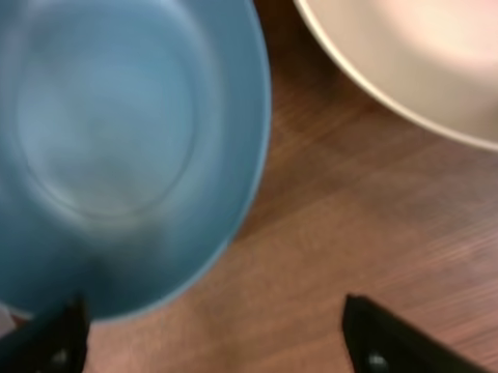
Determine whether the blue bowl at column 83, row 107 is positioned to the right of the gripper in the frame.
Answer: No
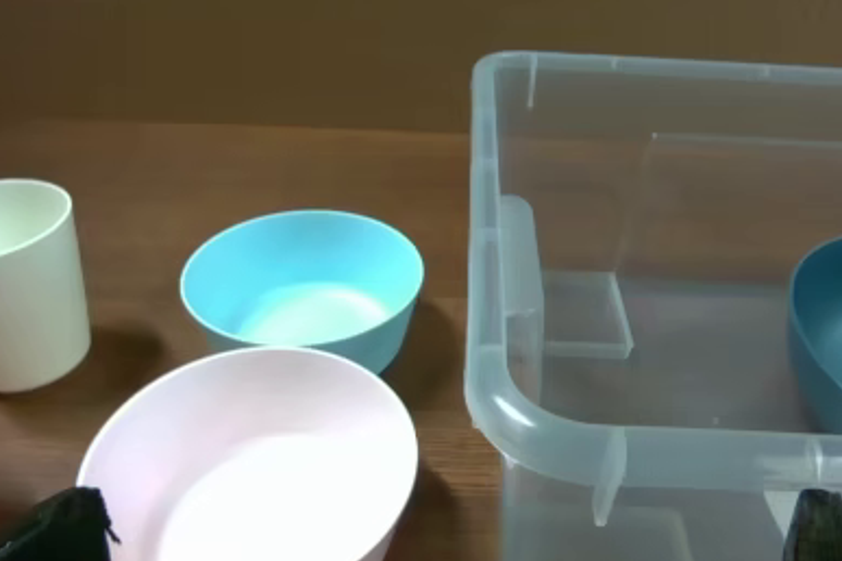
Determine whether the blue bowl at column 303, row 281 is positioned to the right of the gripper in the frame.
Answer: No
